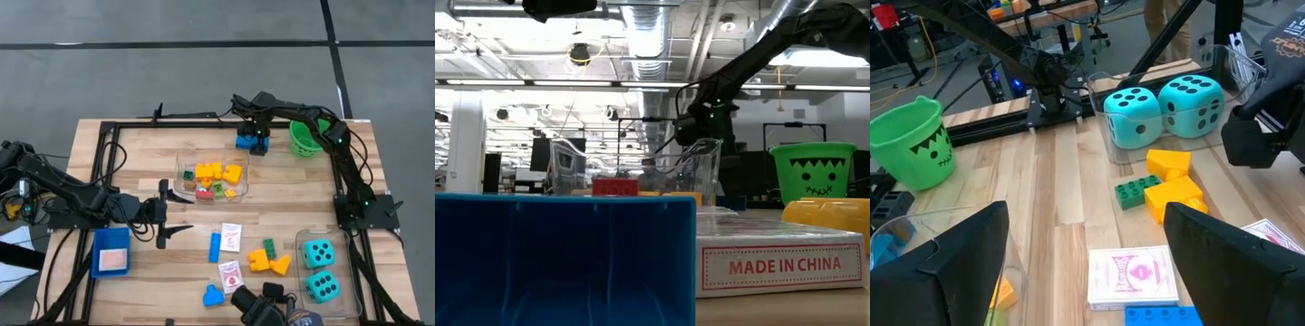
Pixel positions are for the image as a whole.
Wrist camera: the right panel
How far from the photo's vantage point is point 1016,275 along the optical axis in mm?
370

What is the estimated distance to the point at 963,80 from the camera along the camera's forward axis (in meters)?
3.538

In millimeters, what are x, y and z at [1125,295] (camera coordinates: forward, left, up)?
(308, -39, -139)

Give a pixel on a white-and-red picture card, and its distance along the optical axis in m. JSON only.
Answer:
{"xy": [1133, 275], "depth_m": 0.325}

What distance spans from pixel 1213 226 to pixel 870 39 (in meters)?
5.590

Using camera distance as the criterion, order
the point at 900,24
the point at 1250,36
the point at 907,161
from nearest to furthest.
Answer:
the point at 907,161
the point at 1250,36
the point at 900,24

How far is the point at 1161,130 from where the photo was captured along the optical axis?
461 mm

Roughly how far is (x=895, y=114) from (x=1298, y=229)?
69.2 centimetres

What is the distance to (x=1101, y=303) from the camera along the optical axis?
1.010 feet

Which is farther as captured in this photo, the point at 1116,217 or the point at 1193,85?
the point at 1193,85

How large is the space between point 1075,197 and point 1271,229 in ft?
0.845

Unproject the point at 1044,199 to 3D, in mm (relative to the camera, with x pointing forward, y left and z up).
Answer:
(473, 71, -60)

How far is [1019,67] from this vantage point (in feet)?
1.808

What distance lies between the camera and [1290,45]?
0.296 meters

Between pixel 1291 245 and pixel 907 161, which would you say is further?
pixel 907 161

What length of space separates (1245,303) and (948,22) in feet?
1.637

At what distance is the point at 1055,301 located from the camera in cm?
33.4

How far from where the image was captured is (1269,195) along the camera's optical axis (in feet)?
1.312
